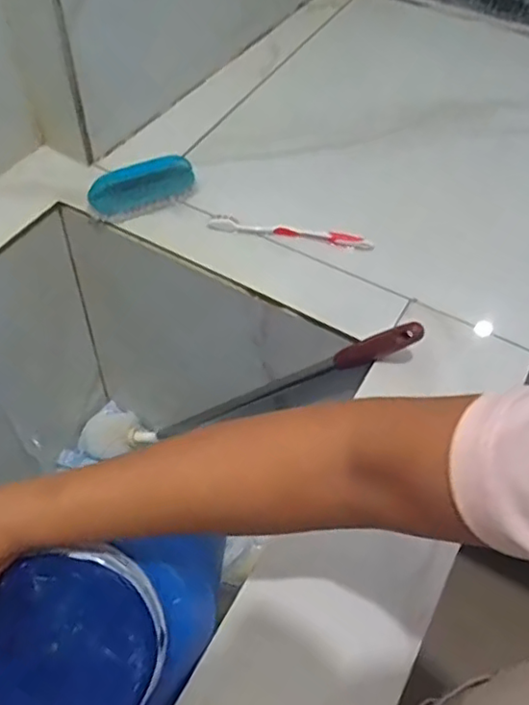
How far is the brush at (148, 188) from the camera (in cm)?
69.8
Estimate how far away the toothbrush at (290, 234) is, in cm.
68.2
